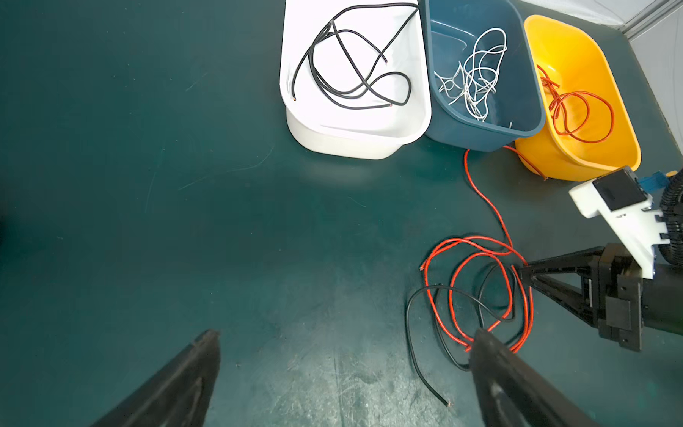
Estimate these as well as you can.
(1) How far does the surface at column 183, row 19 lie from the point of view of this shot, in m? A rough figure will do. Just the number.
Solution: 0.30
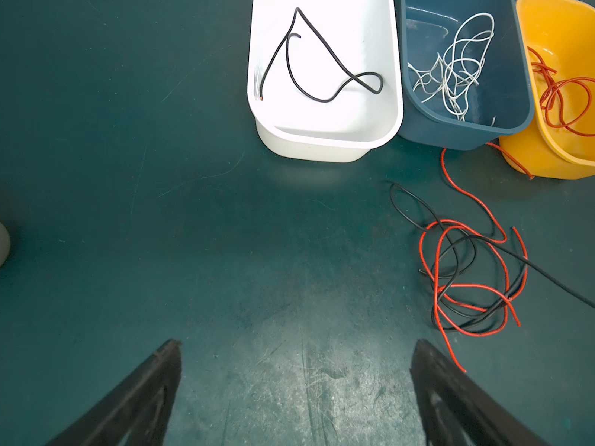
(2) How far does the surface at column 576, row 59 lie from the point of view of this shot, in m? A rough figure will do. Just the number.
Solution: 0.39
